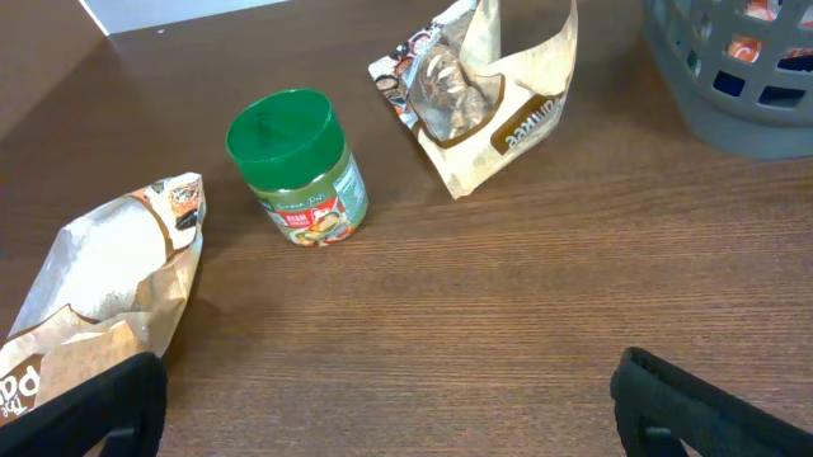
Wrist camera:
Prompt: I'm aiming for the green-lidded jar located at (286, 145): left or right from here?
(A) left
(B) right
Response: A

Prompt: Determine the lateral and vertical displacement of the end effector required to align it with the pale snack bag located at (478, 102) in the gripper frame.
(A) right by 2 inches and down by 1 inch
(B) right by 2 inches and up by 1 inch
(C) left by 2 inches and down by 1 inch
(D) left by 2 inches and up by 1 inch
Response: B

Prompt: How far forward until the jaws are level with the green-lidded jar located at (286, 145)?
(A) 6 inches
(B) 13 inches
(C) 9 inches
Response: A

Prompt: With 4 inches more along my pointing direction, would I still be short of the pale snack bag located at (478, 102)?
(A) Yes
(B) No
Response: A

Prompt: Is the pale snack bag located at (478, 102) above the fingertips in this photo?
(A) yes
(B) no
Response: A

